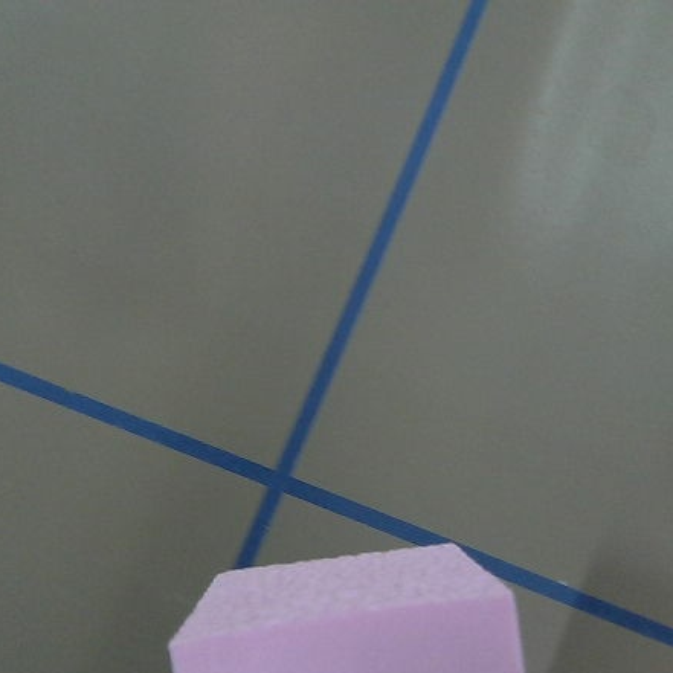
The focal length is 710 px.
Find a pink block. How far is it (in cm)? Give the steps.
Location: (388, 641)
Edges: (173, 638), (519, 638)
Apparent span = 519 - 173 = 346 px
Actual span ≈ 5.5 cm
Depth = focal length · actual span / apparent span = 710 · 5.5 / 346 = 11.3 cm
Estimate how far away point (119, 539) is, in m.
0.405
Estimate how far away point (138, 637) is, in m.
0.401
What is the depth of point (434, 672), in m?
0.111
